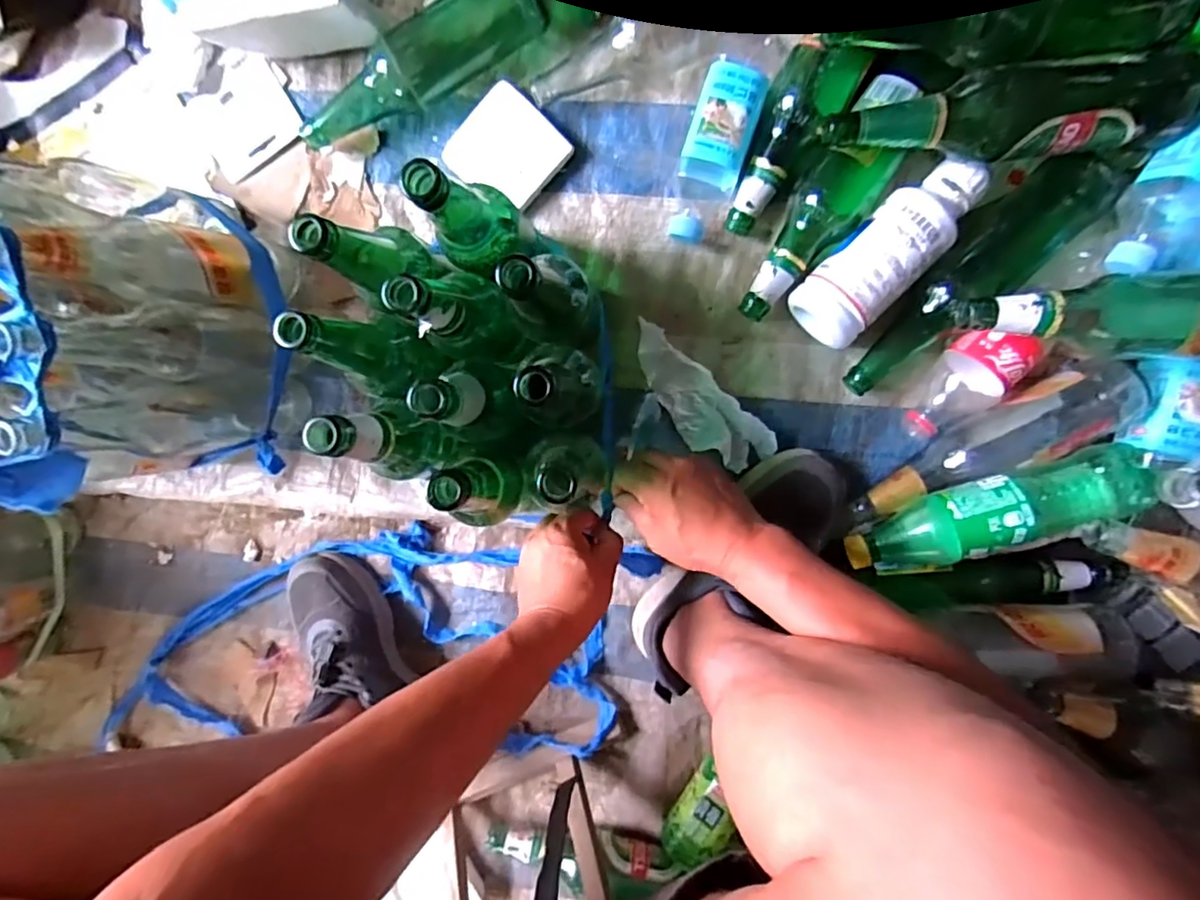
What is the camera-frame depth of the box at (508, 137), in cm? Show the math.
Edges: (532, 102), (462, 182)
Actual size across the view ≈ 10.4 cm
Apparent size = √((532 − 462)² + (182 − 102)²) = 106 px
Focal length ≈ 590 px
Depth = focal length × actual size ÷ apparent size = 590 × 10.4 ÷ 106 = 57.9 cm
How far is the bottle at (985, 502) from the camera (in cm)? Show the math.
Edges: (848, 558), (1161, 469)
Actual size across the view ≈ 28.3 cm
Apparent size = √((1161 − 848)² + (558 − 469)²) = 325 px
Depth = focal length × actual size ÷ apparent size = 590 × 28.3 ÷ 325 = 51.4 cm
